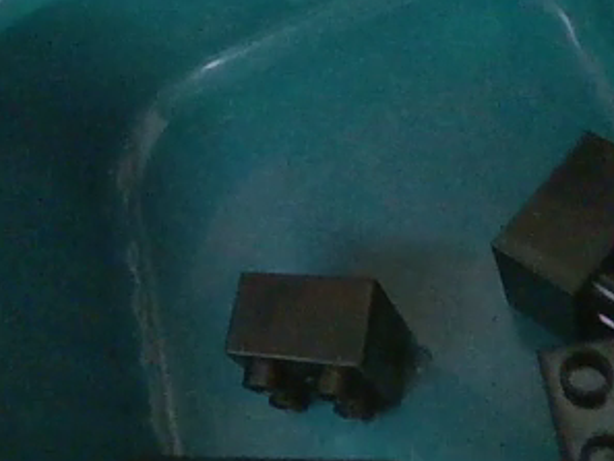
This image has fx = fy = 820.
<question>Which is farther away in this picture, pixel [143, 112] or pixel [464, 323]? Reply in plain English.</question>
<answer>Between pixel [464, 323] and pixel [143, 112], the one that lies farther from the camera is pixel [143, 112].</answer>
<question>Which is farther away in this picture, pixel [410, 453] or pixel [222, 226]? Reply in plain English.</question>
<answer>Between pixel [222, 226] and pixel [410, 453], the one that lies farther from the camera is pixel [222, 226].</answer>
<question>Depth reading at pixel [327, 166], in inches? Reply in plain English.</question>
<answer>In camera coordinates, pixel [327, 166] has a depth of 8.8 inches.</answer>
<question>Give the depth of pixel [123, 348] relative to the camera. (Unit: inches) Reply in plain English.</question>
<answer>The estimated depth of pixel [123, 348] from the camera is 8.3 inches.</answer>
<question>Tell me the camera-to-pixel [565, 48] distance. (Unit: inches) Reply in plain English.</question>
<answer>Pixel [565, 48] lies at roughly 8.4 inches from the camera.</answer>
